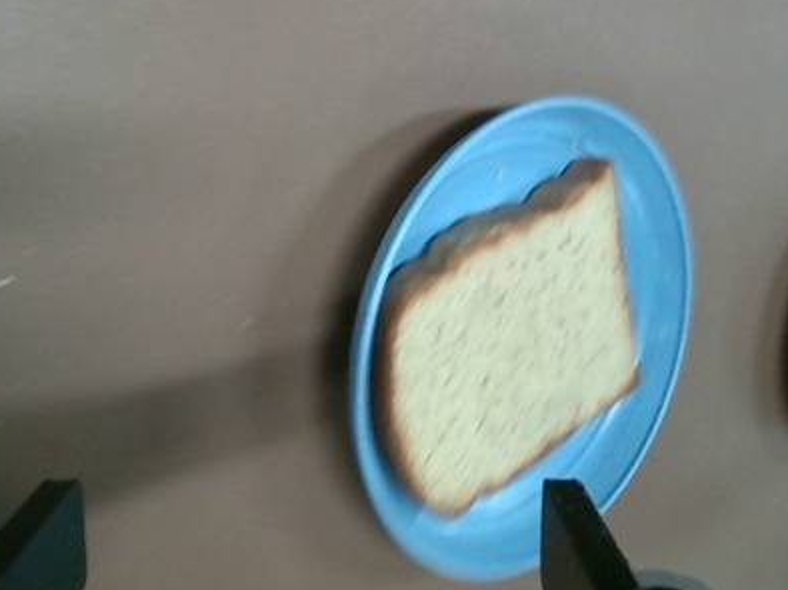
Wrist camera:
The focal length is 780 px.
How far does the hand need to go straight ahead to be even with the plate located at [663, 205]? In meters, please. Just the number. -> 0.209
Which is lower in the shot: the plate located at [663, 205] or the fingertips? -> the fingertips
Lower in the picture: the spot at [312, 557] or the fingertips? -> the spot at [312, 557]
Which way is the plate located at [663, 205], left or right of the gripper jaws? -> right
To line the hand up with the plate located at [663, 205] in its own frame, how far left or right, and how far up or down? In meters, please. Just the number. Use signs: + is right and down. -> [0.152, -0.043]
